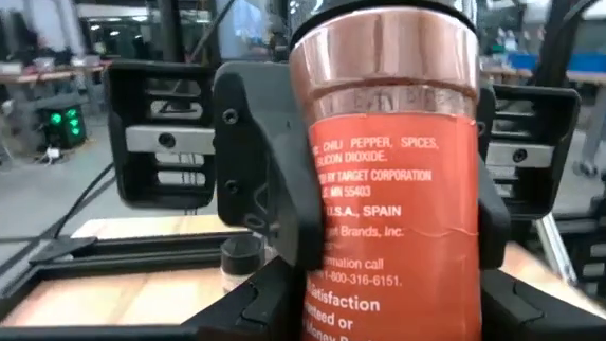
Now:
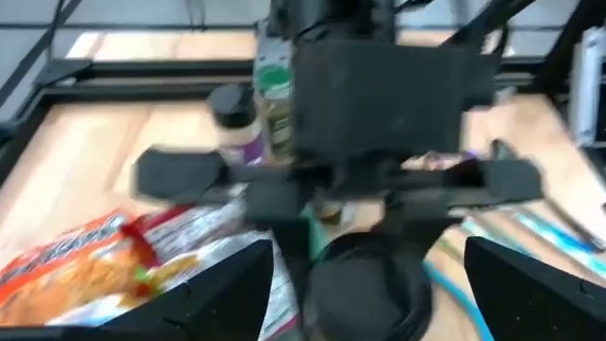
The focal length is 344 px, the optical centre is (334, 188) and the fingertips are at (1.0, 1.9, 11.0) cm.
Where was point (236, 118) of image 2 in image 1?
[246, 264]
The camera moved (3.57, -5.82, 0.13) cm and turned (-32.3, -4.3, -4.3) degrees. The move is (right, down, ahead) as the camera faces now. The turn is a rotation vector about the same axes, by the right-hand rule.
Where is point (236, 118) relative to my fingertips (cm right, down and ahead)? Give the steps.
In image 1: (246, 264)
Lens distortion: small
With the camera's turn undone = (246, 264) rotated by (32.3, 4.3, 4.3) degrees = (273, 58)
Parallax in y = 58 - 118 = -60 px
Pixels from centre = 58 - 188 = -130 px
Depth = (focal length * move down - pixels from centre * move ahead) / parallax = (344 * (-5.82) - (-130) * 0.13) / (-60) = (-2002.08 - (-16.9)) / (-60) = -1985.18 / (-60) = 33.1 cm
Right of the camera = (x - centre x) * depth / focal length = (236 - 334) * 33.1 / 344 = -9.4 cm
Down from the camera = (y - centre y) * depth / focal length = (118 - 188) * 33.1 / 344 = -6.7 cm
Offset = (right, down, depth) - fingertips = (-9.4, -6.7, 33.1) - (1.0, 1.9, 11.0) = (-10.4, -8.6, 22.1) cm
Between the fingers? no
